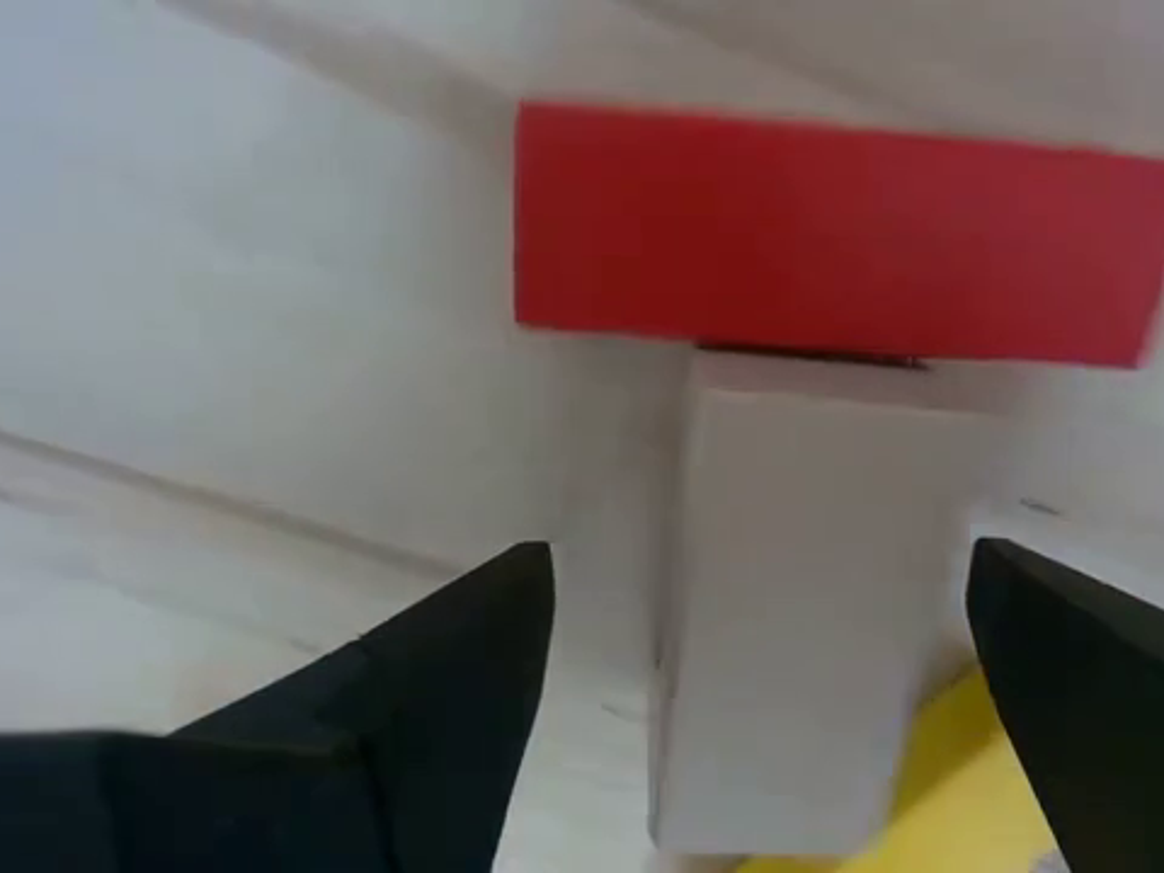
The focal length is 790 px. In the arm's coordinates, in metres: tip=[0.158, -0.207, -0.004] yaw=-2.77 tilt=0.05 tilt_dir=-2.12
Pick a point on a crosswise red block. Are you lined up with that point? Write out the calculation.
Crosswise red block: pixel (849, 234)
Spot straight below the gripper: (762, 575)
Gap right in the picture ≈ 0.007 m
Gap up in the picture ≈ 0.046 m
Picture right, in the arm's axes = (cos(yaw), sin(yaw)) = (cos(-2.77), sin(-2.77)) = (-0.932, -0.363)
Picture up, in the arm's axes = (-sin(yaw), cos(yaw)) = (0.363, -0.932)
Move = gap right · picture right + gap up · picture up = 0.007 · (-0.932, -0.363) + 0.046 · (0.363, -0.932) = (0.010, -0.045) m
Goal = tip + move = (0.158, -0.207) + (0.010, -0.045) = (0.168, -0.252) m
Length of the move = √(0.010² + (-0.045)²) = 0.046 m
Lined up (within 0.02 m)? 0.046 ≥ 0.02, so no
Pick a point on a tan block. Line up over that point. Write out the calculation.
Tan block: pixel (806, 583)
Spot straight below the gripper: (762, 575)
Gap right in the picture ≈ 0.004 m
Gap up in the picture ≈ 0.005 m
Picture right, in the arm's axes = (cos(yaw), sin(yaw)) = (cos(-2.77), sin(-2.77)) = (-0.932, -0.363)
Picture up, in the arm's axes = (-sin(yaw), cos(yaw)) = (0.363, -0.932)
Move = gap right · picture right + gap up · picture up = 0.004 · (-0.932, -0.363) + 0.005 · (0.363, -0.932) = (-0.002, -0.006) m
Goal = tip + move = (0.158, -0.207) + (-0.002, -0.006) = (0.156, -0.213) m
Length of the move = √((-0.002)² + (-0.006)²) = 0.006 m
Lined up already (within 0.02 m)? 0.006 < 0.02, so yes
